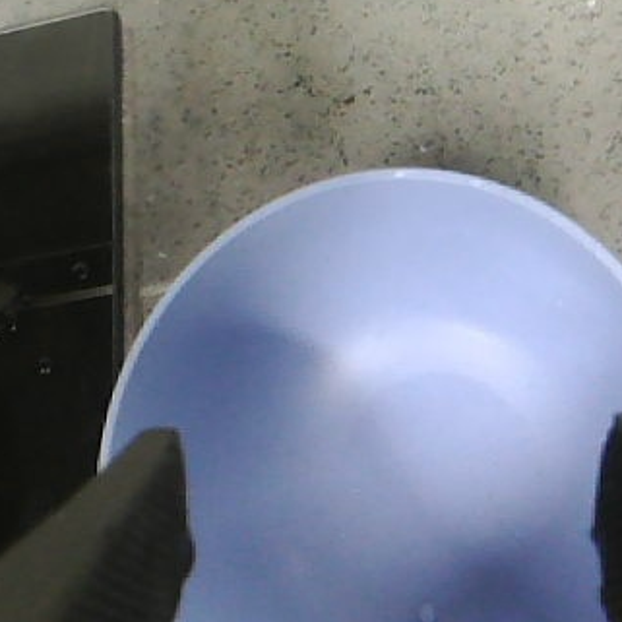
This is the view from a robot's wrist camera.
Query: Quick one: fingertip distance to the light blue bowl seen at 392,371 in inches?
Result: 7.3
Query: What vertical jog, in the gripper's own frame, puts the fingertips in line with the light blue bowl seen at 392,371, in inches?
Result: 3.0 down
